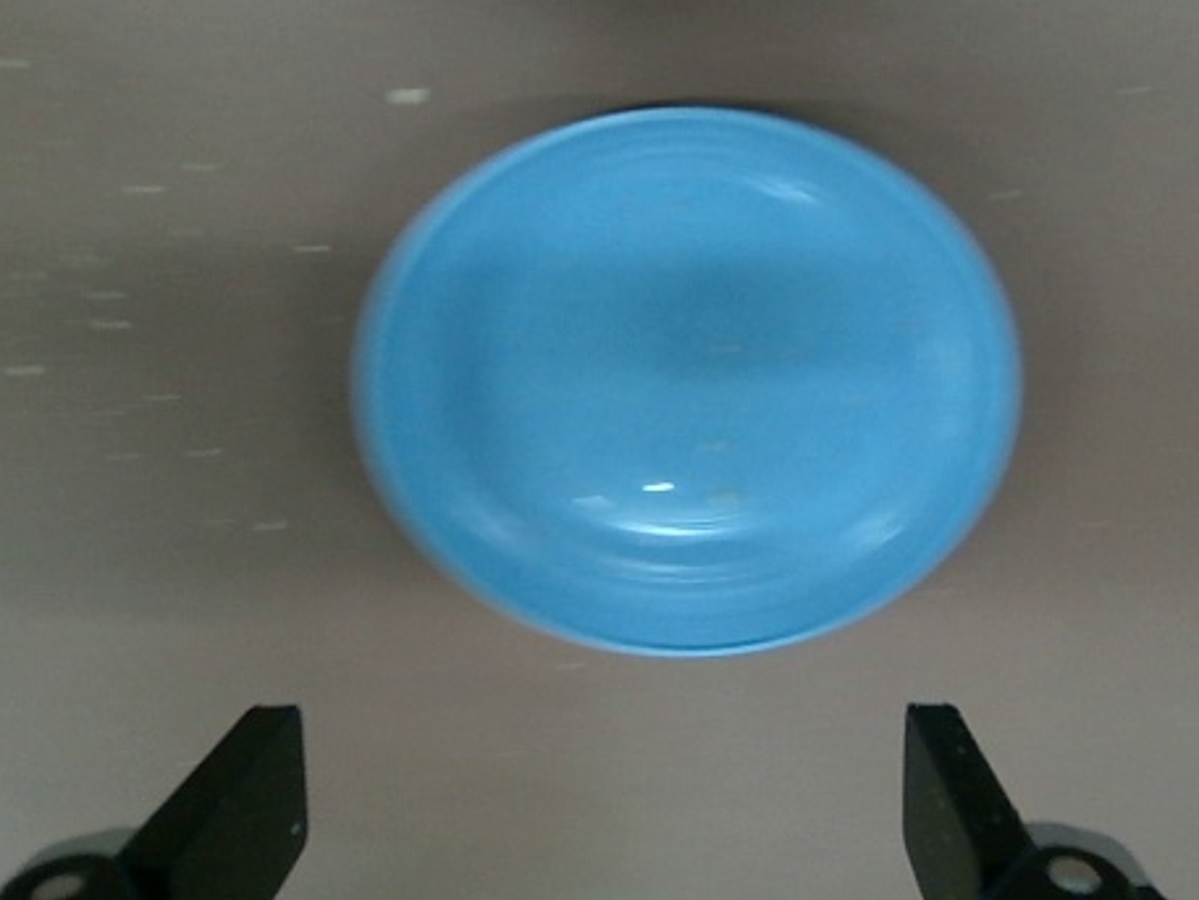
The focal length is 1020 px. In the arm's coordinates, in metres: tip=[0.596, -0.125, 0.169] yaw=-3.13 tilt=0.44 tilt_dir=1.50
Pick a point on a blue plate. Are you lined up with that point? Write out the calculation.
Blue plate: at (691, 363)
Where the gripper would land: (656, 262)
Gap right in the image ≈ 0.011 m
Gap up in the image ≈ -0.036 m
Image right, in the arm's axes = (cos(yaw), sin(yaw)) = (cos(-3.13), sin(-3.13)) = (-1.000, -0.012)
Image up, in the arm's axes = (-sin(yaw), cos(yaw)) = (0.012, -1.000)
Move = gap right × image right + gap up × image up = 0.011 × (-1.000, -0.012) + (-0.036) × (0.012, -1.000) = (-0.011, 0.036) m
Goal = tip + move = (0.596, -0.125) + (-0.011, 0.036) = (0.585, -0.089) m
Length of the move = √((-0.011)² + 0.036²) = 0.038 m
Lined up (within 0.02 m)? 0.038 ≥ 0.02, so no
